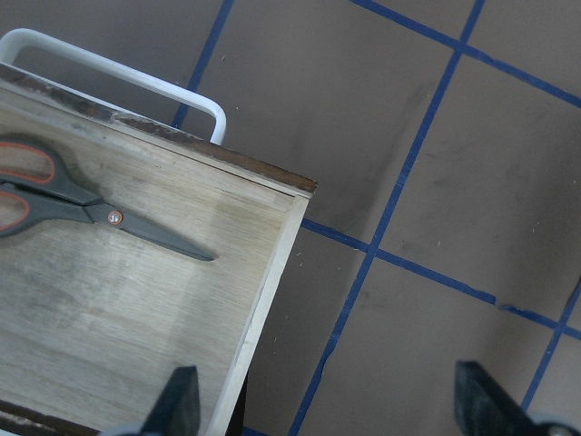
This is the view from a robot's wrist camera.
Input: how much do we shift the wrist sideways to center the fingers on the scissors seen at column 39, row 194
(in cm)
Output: 20.3 cm to the left.
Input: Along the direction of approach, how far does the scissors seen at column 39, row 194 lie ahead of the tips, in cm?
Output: 15.9 cm.
